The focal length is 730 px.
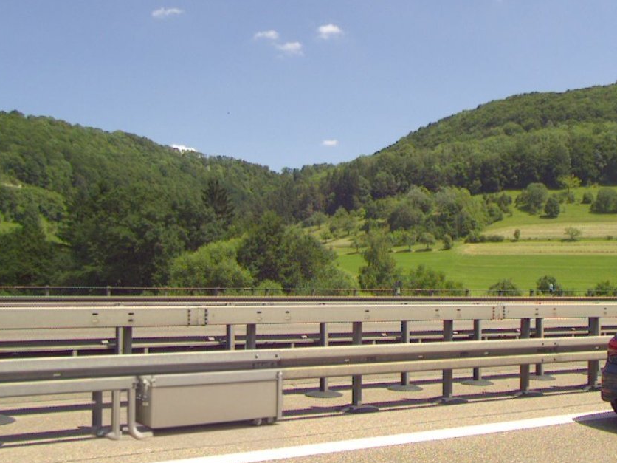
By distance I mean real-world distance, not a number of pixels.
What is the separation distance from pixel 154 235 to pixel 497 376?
67.4m

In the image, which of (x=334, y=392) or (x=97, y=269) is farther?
(x=97, y=269)

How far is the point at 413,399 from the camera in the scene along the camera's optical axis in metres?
8.43

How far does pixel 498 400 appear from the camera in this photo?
8.38 m

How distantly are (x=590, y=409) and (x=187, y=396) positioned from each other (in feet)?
15.2

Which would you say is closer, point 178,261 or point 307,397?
point 307,397

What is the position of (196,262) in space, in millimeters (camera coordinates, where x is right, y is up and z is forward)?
(-10075, -2691, 65589)

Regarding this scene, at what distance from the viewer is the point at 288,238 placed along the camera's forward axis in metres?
75.0

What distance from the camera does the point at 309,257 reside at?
6878cm

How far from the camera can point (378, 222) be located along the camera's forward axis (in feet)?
251

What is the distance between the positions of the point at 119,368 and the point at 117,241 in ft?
238

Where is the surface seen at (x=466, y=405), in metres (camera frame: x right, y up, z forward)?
(1.79, -1.89, 8.15)

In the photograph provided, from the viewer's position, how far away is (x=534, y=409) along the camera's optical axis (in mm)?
7750

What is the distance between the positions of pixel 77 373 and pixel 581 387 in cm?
477

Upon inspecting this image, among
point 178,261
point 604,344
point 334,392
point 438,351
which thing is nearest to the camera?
point 604,344

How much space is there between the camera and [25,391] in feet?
19.7

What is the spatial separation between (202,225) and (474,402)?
231 feet

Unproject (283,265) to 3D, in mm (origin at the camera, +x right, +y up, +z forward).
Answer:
(-2419, -3087, 68425)

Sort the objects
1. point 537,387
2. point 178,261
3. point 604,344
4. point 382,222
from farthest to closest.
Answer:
point 382,222
point 178,261
point 537,387
point 604,344

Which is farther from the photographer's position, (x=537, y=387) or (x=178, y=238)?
(x=178, y=238)

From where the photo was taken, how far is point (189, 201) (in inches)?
3113

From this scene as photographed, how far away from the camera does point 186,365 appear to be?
6902mm

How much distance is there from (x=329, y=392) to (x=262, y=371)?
83.5 inches
